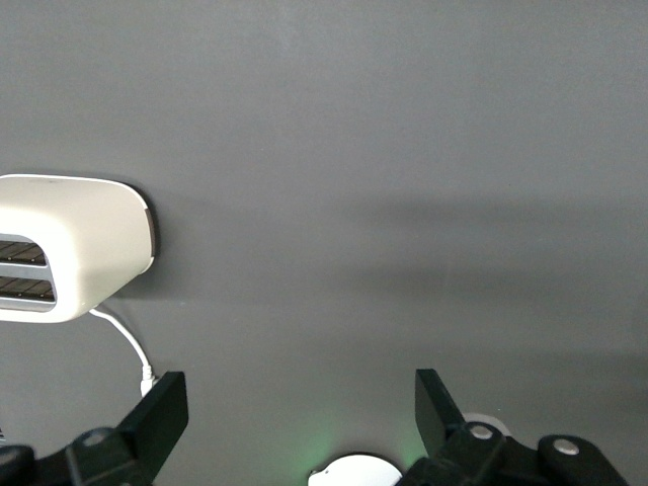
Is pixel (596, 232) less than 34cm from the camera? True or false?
False
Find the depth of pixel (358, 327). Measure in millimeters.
561
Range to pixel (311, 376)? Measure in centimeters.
60.0
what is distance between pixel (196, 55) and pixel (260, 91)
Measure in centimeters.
8.4
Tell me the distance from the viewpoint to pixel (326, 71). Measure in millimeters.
446
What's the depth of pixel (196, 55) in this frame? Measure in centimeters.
45.4
